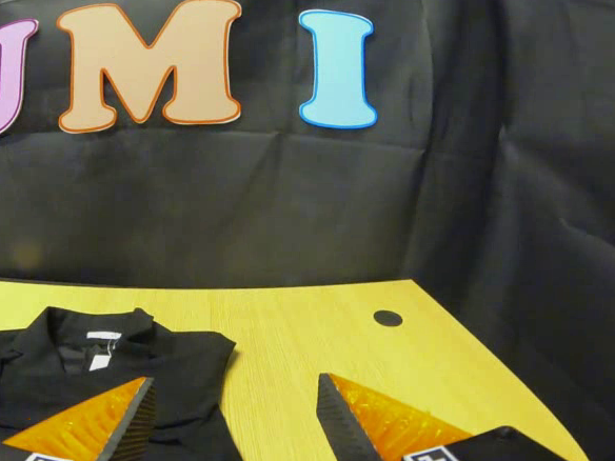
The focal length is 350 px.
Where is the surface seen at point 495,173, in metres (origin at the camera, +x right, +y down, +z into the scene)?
(0.511, -0.179, 0.824)

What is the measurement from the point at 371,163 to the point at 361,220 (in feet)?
0.425

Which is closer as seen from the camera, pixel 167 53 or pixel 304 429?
pixel 304 429

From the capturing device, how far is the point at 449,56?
667mm

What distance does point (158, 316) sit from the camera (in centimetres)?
49.9

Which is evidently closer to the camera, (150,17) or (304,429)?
(304,429)

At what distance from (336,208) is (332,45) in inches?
14.51

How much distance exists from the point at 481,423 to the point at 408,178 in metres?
0.540

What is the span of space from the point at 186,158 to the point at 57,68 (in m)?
0.330

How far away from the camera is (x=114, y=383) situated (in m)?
0.308

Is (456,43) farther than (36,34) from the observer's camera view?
Yes

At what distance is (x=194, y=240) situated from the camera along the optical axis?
24.46 inches

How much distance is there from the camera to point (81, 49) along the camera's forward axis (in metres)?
0.447

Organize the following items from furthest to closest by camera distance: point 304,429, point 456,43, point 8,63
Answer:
point 456,43
point 8,63
point 304,429

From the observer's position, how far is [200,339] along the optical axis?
417mm

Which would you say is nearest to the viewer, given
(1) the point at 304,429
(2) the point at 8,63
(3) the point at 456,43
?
(1) the point at 304,429

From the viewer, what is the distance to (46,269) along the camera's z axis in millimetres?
551

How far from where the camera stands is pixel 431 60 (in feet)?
2.154

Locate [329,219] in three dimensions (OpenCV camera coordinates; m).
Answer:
(0.043, -0.026, 0.680)

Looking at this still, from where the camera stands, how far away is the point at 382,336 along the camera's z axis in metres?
0.523

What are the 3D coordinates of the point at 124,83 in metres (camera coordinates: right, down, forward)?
(-0.296, -0.303, 0.497)

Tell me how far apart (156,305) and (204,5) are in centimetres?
62.7

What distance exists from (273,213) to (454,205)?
44.3cm
